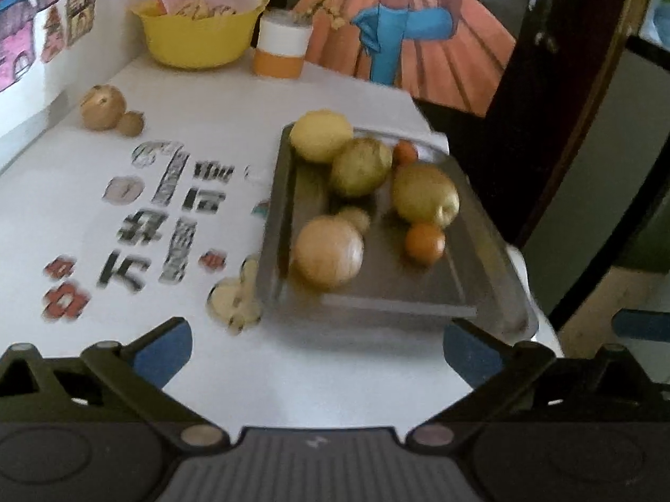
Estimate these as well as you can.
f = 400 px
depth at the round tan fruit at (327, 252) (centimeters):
25.7
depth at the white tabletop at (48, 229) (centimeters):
24.6
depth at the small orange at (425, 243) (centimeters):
30.1
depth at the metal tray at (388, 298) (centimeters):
27.5
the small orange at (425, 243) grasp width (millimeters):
33
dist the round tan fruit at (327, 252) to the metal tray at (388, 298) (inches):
2.3
